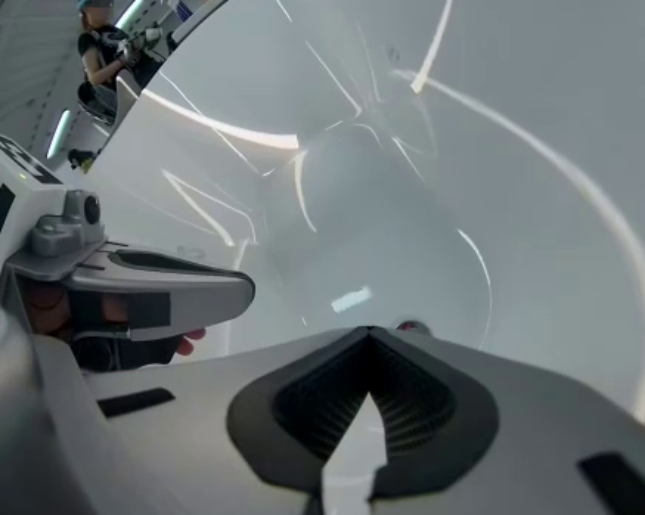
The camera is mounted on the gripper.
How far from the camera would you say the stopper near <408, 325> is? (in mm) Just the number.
319
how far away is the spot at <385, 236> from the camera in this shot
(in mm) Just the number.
391
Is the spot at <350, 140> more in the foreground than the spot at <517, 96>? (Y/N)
N.
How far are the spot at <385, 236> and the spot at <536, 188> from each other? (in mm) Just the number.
268
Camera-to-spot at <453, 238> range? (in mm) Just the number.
287
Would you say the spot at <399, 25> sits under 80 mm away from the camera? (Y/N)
N.
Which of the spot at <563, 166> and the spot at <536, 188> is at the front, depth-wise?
spot at <563, 166>
